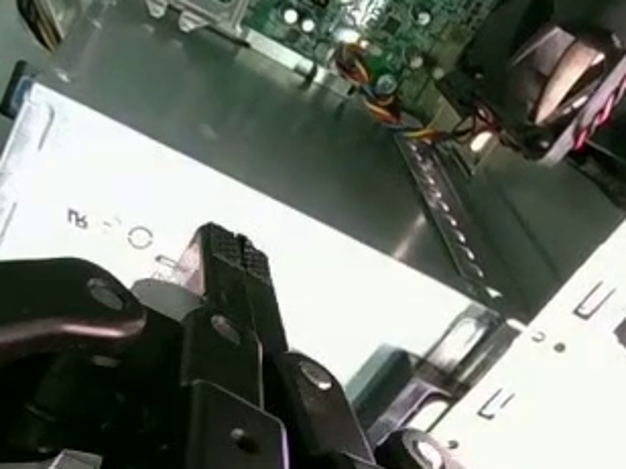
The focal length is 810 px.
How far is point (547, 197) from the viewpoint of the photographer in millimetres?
269

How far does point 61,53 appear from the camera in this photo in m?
0.216

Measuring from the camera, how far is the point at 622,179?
0.211 meters

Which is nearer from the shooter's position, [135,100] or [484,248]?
[135,100]

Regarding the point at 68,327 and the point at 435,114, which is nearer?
the point at 68,327

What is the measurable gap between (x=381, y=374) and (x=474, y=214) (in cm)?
8.6

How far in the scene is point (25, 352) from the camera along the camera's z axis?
0.095m

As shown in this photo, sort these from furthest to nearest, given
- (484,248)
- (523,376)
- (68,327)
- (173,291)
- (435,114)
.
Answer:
(435,114) → (484,248) → (523,376) → (173,291) → (68,327)

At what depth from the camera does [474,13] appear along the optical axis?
333mm

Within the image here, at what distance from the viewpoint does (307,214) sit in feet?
0.700

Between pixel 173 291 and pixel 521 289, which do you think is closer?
pixel 173 291

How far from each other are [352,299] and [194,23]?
0.131 metres

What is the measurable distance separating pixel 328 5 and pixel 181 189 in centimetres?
13.9

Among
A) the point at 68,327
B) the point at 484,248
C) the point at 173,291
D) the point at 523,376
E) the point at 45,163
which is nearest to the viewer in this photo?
the point at 68,327

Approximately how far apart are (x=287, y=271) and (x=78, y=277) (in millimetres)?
111

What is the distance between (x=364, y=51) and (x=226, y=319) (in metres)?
0.228

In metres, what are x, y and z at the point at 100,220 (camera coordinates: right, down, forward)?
(-0.055, -0.004, 0.206)

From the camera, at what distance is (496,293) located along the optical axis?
241 mm

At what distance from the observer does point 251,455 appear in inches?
3.52

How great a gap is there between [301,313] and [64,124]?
0.082m

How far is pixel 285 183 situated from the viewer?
0.224 m

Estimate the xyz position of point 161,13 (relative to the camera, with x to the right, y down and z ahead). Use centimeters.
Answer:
(-5.5, -7.9, 29.4)

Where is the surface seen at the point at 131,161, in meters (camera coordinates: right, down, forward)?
(-0.046, -0.018, 0.200)
